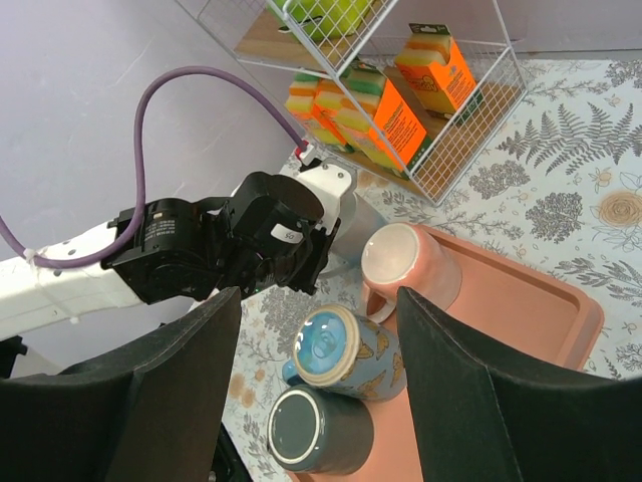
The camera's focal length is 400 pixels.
To be level with the dark grey mug at x=319, y=431, the gripper must still advance 2.7 cm.
Seen from the wrist camera, the pink mug at x=402, y=255 is offset from the fingertips by 8.5 cm right.
Looking down the gripper's axis, the fingertips are behind the pink mug at x=402, y=255 by 17.3 cm.
